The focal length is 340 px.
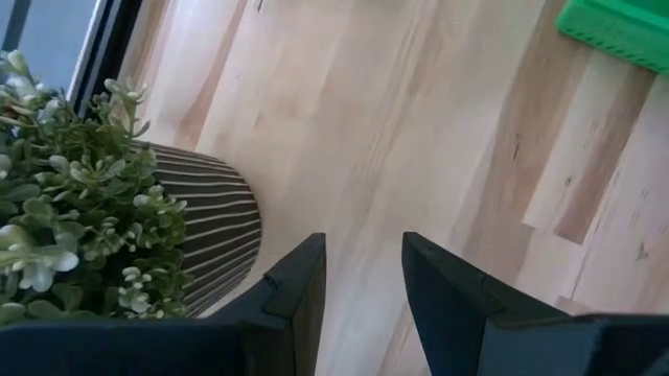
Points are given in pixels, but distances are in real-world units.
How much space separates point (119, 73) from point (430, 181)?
0.949ft

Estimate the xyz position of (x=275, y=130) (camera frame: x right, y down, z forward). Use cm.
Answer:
(-5.1, -5.1, 28.2)

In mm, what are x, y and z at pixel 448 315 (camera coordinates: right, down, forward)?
(24, 27, 74)

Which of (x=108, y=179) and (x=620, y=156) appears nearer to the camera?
(x=108, y=179)

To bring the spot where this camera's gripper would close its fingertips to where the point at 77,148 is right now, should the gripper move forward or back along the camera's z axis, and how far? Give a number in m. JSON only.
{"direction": "forward", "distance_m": 0.021}

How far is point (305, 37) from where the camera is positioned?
0.276 metres

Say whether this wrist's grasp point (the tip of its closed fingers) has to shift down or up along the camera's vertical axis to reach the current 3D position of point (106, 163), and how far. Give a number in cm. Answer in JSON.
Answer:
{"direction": "up", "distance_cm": 3.0}

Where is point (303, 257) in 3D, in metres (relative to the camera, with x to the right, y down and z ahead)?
(-0.008, 0.016, 0.084)

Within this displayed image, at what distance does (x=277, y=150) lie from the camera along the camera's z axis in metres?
0.282

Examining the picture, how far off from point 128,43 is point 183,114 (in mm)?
85

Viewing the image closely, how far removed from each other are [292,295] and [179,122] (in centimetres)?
27.7

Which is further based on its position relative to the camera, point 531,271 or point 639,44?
point 531,271

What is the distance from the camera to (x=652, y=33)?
0.192 meters

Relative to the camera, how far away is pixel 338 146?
0.274 m

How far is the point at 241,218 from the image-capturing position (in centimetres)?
24.7

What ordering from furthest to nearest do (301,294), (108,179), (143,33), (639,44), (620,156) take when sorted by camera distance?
(143,33) > (620,156) > (639,44) > (108,179) > (301,294)

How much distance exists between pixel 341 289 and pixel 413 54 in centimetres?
19.6

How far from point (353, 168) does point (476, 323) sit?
214 mm

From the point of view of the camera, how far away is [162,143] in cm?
29.9

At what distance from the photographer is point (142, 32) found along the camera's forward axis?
299 mm

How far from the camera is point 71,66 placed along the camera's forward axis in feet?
0.987

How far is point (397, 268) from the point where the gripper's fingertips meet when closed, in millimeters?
169

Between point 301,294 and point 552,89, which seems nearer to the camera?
point 301,294

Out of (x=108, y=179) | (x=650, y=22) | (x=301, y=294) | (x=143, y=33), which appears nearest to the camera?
(x=301, y=294)

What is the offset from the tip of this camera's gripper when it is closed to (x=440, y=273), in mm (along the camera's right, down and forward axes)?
(14, 0, -32)

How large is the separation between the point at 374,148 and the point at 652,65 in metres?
0.196

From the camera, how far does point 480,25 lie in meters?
0.254
